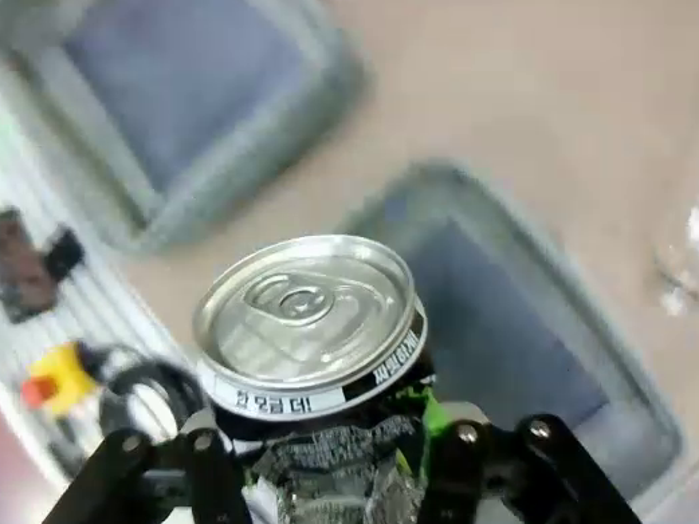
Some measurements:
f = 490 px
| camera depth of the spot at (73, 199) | 12 inches |
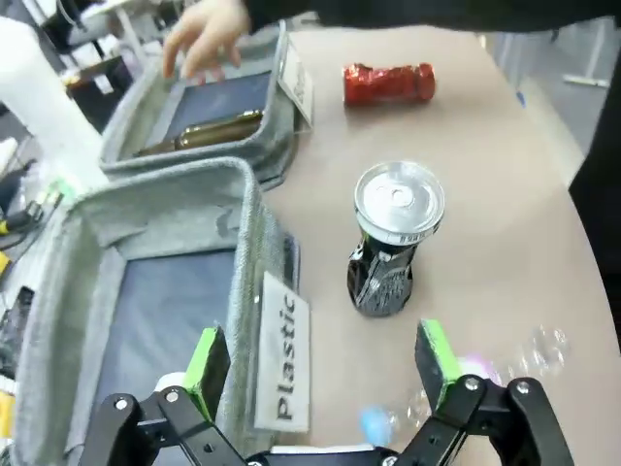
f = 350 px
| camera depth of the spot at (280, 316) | 10 inches |
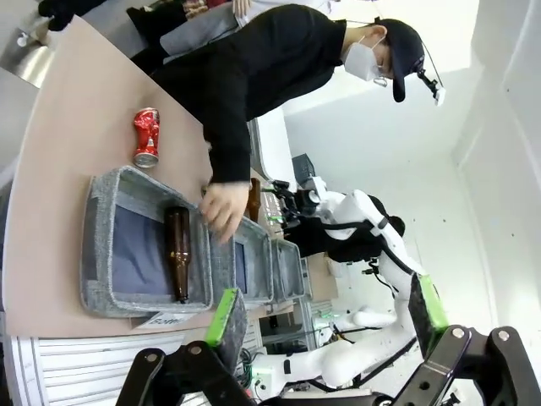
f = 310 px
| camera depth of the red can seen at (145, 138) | 23 inches |
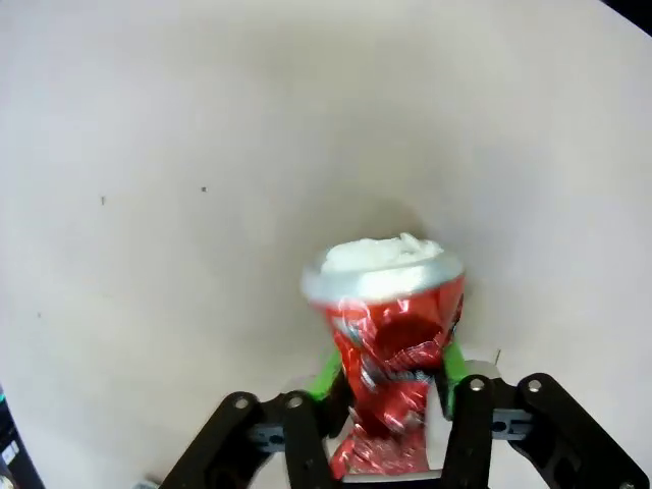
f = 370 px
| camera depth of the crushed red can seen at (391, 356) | 4 inches |
